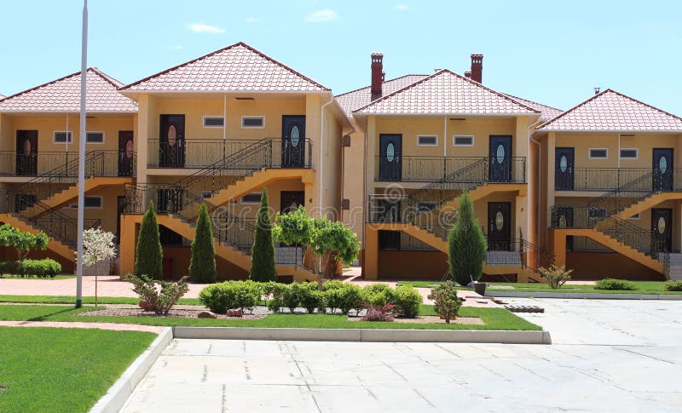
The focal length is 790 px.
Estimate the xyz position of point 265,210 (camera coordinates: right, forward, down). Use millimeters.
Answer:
(-2331, 24281, 132)

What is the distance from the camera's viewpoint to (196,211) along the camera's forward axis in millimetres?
27844

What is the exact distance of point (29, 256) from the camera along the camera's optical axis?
30.2 m

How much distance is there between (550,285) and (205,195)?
42.9 ft

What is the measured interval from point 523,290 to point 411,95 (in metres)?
11.2

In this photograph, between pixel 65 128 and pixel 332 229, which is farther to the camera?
pixel 65 128

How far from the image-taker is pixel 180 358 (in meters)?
12.1

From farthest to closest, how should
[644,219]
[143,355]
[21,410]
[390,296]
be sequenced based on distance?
[644,219] > [390,296] > [143,355] > [21,410]

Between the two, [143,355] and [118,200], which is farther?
[118,200]

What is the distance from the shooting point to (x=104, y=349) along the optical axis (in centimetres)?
1113

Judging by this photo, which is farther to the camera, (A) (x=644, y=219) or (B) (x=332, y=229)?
(A) (x=644, y=219)

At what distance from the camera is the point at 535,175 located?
119ft

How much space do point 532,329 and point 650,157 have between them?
2181 cm

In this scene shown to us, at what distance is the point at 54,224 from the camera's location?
31.2 m

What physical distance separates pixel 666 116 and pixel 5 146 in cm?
2761

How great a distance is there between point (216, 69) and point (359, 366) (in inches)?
785

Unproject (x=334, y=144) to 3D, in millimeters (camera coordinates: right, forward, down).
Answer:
(-276, 33875, -2682)

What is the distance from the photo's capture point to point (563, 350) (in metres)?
13.9

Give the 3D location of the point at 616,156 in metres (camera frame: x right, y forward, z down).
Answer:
(11.96, 34.09, -2.18)

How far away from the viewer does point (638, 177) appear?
33688 millimetres

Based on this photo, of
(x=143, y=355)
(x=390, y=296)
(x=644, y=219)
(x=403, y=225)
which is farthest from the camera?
(x=644, y=219)

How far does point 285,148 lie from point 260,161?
43.0 inches

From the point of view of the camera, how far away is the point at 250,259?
86.5 feet
